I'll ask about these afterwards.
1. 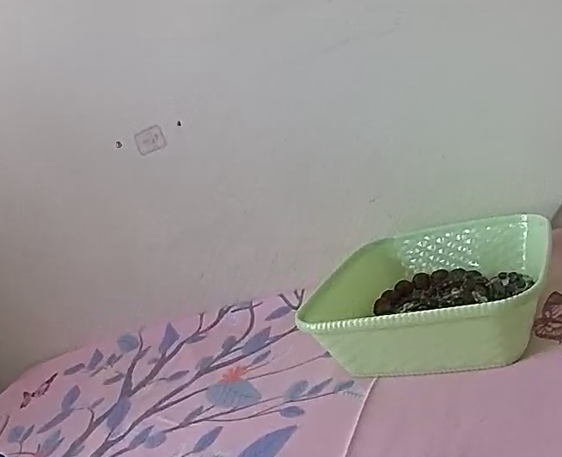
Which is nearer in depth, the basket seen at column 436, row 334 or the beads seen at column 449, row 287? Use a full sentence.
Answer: Comparing the basket seen at column 436, row 334 with the beads seen at column 449, row 287, the nearer to the camera is the basket.
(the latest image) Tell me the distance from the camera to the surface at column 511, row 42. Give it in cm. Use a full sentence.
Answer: Along the camera's viewing axis, the surface at column 511, row 42 is 39.9 centimetres out.
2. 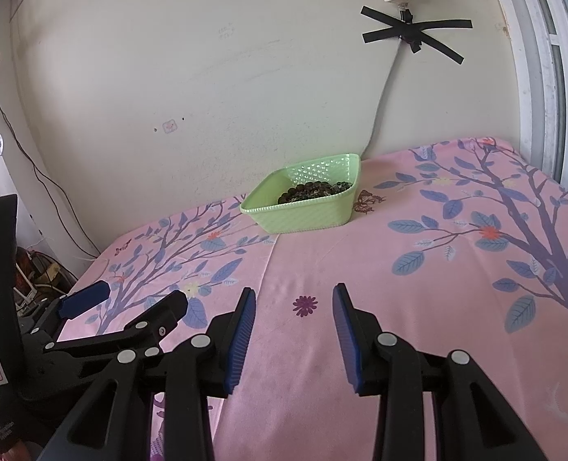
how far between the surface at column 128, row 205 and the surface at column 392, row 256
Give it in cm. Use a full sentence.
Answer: The vector from the surface at column 128, row 205 to the surface at column 392, row 256 has a length of 65.9 centimetres.
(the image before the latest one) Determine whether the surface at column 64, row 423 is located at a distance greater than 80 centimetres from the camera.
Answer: No.
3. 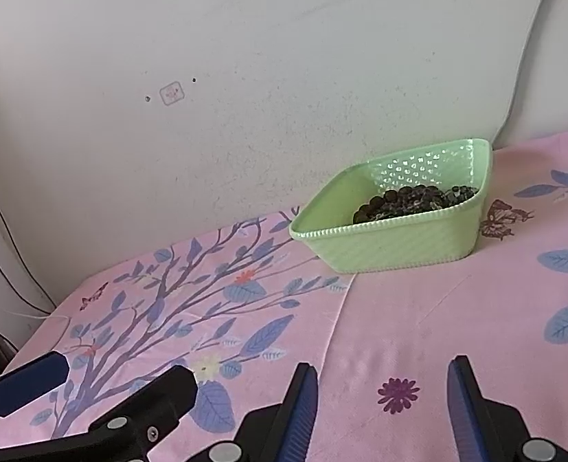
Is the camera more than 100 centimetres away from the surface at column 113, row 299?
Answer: No.
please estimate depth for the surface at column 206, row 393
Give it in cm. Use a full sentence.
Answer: The distance from the camera to the surface at column 206, row 393 comes out to 31.2 centimetres.
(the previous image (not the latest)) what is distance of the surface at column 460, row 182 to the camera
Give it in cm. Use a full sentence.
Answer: In camera coordinates, the surface at column 460, row 182 has a depth of 31.7 centimetres.
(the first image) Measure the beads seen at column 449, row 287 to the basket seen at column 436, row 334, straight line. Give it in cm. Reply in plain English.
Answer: Straight-line distance, the beads seen at column 449, row 287 to the basket seen at column 436, row 334: 11.1 centimetres.
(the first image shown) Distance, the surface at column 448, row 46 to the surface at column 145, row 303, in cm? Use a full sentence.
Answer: The direct distance between the surface at column 448, row 46 and the surface at column 145, row 303 works out to 43.3 centimetres.
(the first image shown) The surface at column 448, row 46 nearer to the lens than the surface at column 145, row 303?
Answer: Yes.
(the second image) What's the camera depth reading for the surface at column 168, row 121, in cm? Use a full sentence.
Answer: The surface at column 168, row 121 appears at a camera distance of 45.6 centimetres.
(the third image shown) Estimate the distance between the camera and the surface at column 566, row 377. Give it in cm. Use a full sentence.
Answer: The depth of the surface at column 566, row 377 is 17.6 centimetres.
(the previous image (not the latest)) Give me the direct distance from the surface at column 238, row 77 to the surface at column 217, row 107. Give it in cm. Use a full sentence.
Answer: The distance of the surface at column 238, row 77 from the surface at column 217, row 107 is about 7.5 centimetres.
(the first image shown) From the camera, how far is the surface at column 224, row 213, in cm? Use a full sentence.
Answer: The surface at column 224, row 213 appears at a camera distance of 54.3 centimetres.
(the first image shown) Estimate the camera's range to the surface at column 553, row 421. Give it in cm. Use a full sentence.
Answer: From the lens, the surface at column 553, row 421 is about 23.8 centimetres away.
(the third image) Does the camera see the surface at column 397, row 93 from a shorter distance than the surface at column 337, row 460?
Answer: No.
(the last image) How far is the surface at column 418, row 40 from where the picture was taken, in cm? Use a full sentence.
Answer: The surface at column 418, row 40 is at a depth of 40.1 centimetres.
